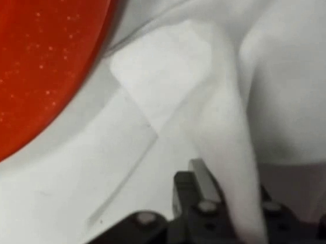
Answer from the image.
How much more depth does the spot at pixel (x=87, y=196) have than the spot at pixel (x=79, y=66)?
around 48 millimetres
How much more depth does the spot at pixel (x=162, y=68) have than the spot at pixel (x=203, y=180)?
around 26 millimetres
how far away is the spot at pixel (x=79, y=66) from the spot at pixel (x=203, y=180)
around 70 millimetres
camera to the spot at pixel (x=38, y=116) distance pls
around 187 millimetres
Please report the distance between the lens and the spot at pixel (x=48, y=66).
around 181 millimetres
